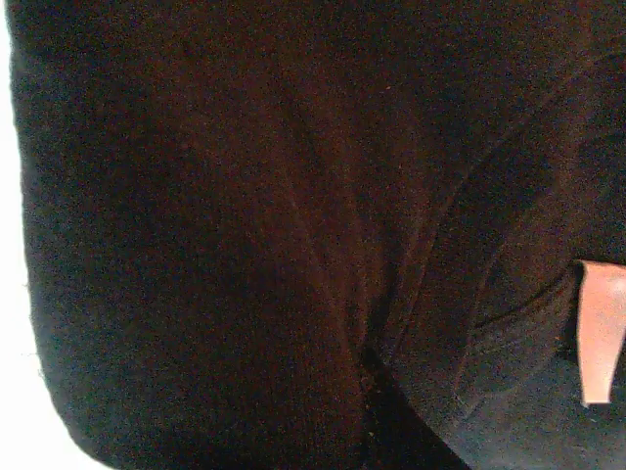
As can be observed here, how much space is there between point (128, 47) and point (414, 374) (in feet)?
0.370

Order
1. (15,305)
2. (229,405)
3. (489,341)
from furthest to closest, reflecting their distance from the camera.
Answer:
(489,341), (15,305), (229,405)

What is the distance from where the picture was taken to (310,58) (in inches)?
3.42

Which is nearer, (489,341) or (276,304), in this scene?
(276,304)

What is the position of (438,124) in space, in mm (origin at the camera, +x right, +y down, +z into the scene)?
(35, -32, 108)

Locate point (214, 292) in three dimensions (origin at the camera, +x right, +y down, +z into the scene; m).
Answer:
(-0.018, 0.010, 0.070)

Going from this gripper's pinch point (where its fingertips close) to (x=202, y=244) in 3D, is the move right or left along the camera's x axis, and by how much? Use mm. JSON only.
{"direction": "left", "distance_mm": 23}

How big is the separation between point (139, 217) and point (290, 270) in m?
0.029

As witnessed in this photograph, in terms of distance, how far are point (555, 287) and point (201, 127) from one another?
134mm

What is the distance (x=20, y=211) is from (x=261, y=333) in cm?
6.1

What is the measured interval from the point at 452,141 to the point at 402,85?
0.024 metres

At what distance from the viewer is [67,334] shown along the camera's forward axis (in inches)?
2.75

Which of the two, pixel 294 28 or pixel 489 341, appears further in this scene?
pixel 489 341

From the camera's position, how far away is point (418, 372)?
0.393ft

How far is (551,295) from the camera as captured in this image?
13.9cm

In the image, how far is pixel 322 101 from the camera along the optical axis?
0.090 metres

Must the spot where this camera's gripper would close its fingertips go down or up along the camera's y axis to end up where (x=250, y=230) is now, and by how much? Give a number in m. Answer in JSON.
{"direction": "up", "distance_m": 0.034}

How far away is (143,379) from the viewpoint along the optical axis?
0.068m

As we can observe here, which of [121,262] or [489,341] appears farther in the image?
[489,341]

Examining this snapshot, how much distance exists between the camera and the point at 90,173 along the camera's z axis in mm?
68

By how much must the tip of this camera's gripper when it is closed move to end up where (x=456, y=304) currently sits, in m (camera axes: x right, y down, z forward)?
(0.043, -0.011, 0.025)

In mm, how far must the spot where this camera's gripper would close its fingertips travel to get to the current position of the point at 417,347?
37

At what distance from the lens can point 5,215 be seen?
8.2cm

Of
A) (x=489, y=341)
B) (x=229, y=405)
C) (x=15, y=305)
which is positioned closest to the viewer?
(x=229, y=405)

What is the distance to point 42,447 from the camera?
9.8 cm

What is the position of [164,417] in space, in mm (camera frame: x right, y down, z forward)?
(-26, 31, 66)

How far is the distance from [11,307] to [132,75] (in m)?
0.062
